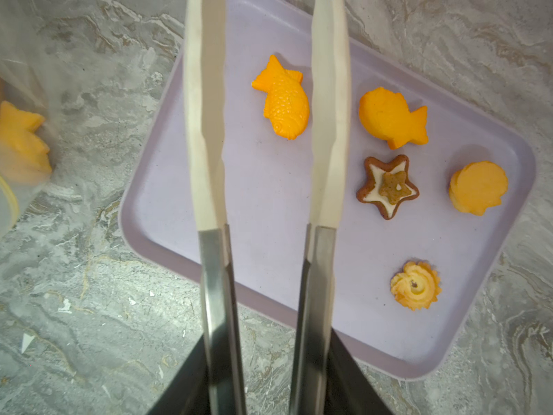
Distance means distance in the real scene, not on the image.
### how far between the point at column 436, row 285 and the point at column 50, row 320
It's about 0.35 m.

### Give the depth of the point at column 437, row 337 relative to the camera.
Looks like 0.22 m.

### If I'm looking through this camera, how far away is the point at column 272, row 127?
About 0.20 m from the camera.

